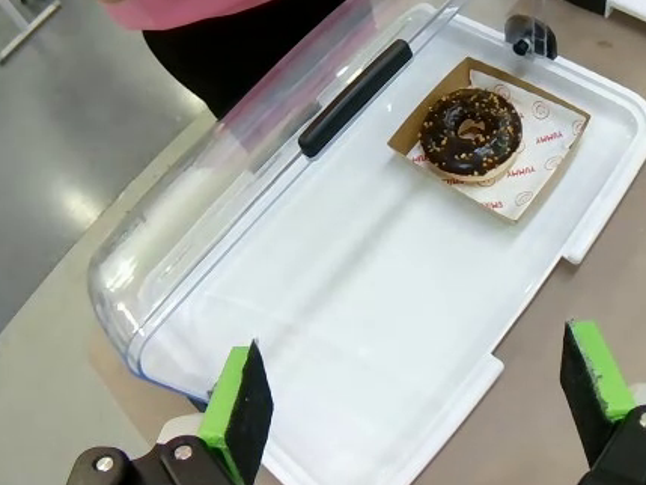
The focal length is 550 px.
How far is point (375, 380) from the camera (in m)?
0.420
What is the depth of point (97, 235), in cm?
165.7
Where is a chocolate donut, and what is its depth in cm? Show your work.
Position in the image: (470, 133)
Endpoints: (427, 117), (515, 152)
Size in the image = sqrt((515 - 427)^2 + (152 - 117)^2) = 95 px
Physical size ≈ 8.9 cm
Depth = focal length * physical size / size in the image = 550 * 8.9 / 95 = 51.5 cm
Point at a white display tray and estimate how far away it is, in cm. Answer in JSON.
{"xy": [377, 288], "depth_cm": 46.0}
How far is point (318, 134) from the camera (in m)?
0.312
